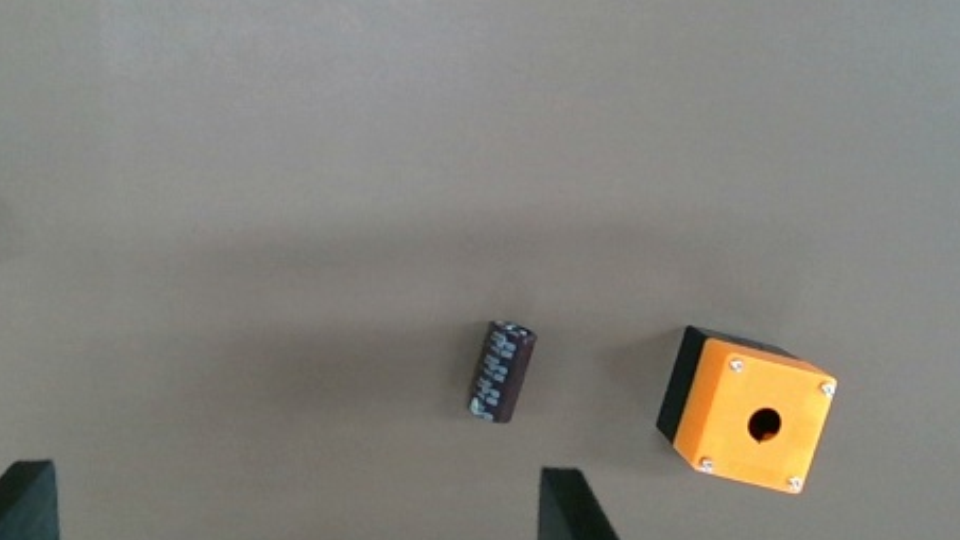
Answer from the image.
* **forward distance from the fingertips along the approach axis to the orange box seen at (744, 409) (millimetres):** 325
* **the orange box seen at (744, 409) sideways correction (millimetres; count left as positive):** -250
